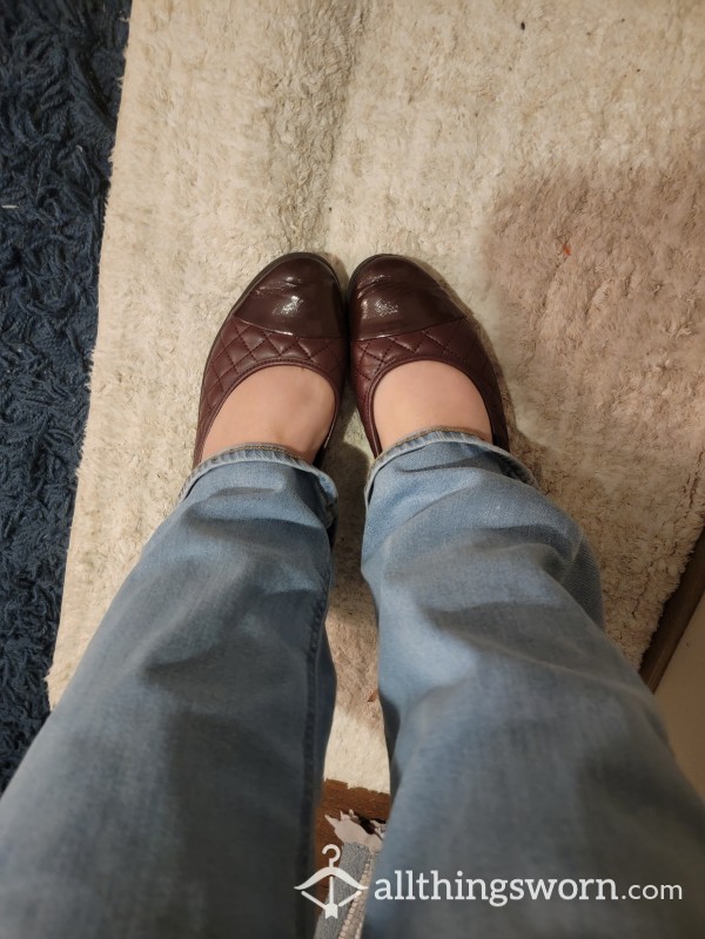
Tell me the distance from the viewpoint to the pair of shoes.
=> Its depth is about 50.3 cm.
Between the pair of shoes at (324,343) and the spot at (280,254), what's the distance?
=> That's roughly 6.7 cm.
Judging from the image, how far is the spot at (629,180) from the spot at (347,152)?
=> It's about 17.6 cm.
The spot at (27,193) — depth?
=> 49.4 cm.
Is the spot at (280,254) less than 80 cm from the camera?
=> Yes.
